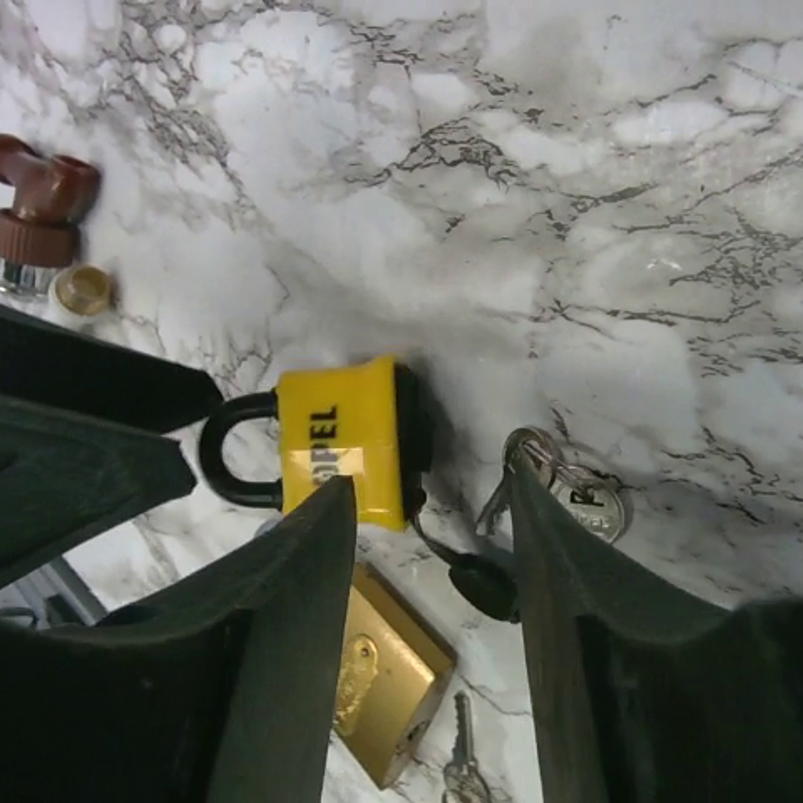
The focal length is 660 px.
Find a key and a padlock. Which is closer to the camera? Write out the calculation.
Key: at (462, 773), depth ~ 22.0 cm
Padlock: at (353, 422), depth ~ 18.1 cm
Comparison: 18.1 < 22.0
Closer to the camera: padlock
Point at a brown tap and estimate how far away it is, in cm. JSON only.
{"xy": [34, 233], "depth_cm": 33.3}
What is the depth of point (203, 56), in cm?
25.0
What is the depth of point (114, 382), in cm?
19.4
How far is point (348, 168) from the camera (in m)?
0.207
